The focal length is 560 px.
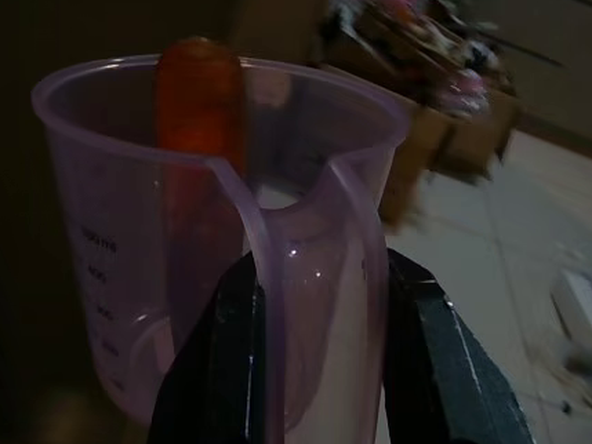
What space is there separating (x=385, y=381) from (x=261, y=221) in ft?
0.107

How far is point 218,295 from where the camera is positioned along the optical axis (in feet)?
0.272

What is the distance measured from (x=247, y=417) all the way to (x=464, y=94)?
53.35 inches

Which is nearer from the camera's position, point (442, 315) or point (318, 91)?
point (442, 315)

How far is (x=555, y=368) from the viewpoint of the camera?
1268 mm

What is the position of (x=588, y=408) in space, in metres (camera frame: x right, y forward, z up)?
(0.623, 1.206, -0.398)

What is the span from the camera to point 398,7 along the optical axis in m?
1.288

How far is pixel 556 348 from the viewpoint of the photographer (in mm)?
1322

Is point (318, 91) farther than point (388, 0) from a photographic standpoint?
No

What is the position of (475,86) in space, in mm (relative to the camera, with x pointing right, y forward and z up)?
(419, 1310, 318)

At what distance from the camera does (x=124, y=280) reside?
0.426 ft

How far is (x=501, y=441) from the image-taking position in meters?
0.065

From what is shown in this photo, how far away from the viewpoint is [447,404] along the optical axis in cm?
6.8

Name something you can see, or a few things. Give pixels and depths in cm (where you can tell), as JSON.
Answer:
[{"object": "cup", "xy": [120, 241], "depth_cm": 12.4}, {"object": "carrot", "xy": [199, 105]}]

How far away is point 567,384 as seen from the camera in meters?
1.242

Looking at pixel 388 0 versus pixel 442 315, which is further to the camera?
pixel 388 0

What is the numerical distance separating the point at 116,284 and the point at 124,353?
0.069 ft

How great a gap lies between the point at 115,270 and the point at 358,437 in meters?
0.065
